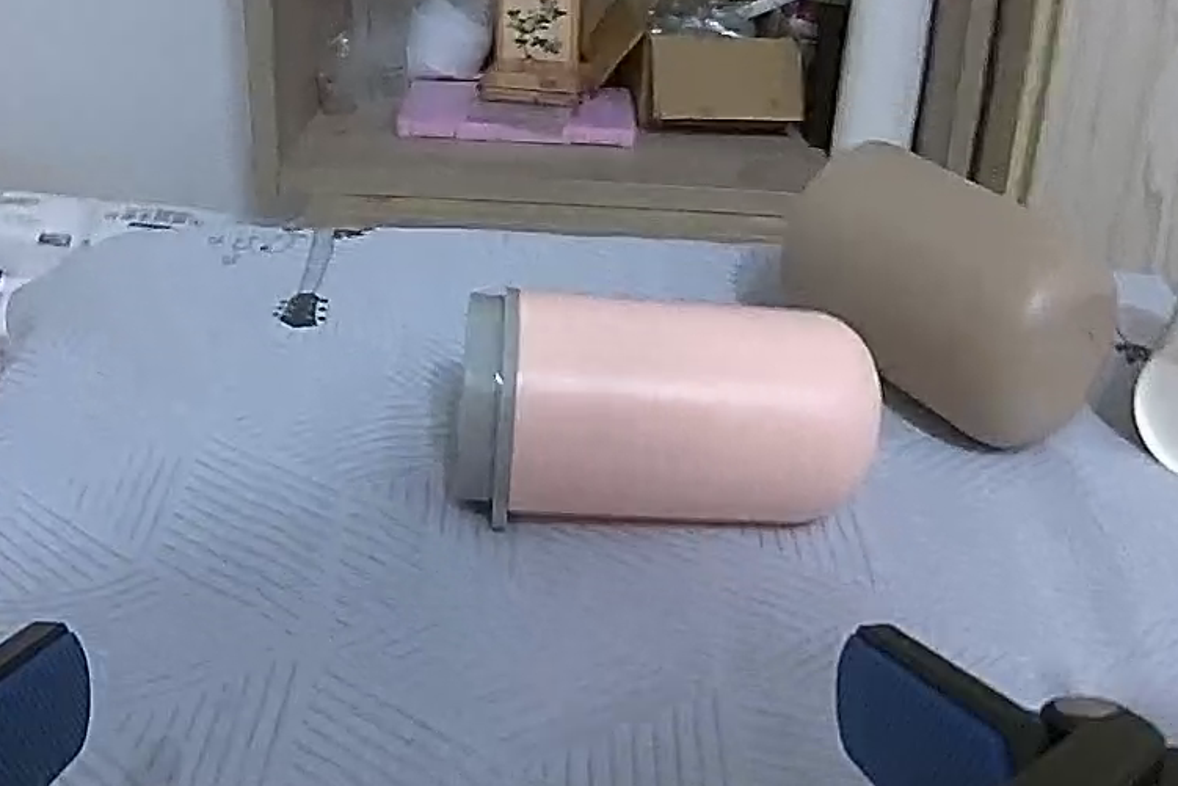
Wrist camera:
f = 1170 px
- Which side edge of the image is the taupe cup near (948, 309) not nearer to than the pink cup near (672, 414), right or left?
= left
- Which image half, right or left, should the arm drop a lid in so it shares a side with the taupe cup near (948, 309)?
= right
